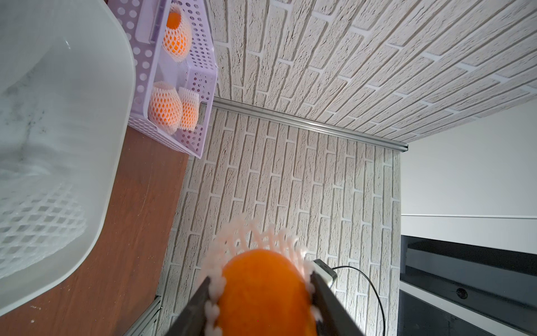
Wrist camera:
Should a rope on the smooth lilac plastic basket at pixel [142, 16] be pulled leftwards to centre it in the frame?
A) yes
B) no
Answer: B) no
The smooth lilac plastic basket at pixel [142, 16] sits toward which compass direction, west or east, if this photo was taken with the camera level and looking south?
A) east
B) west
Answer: A) east
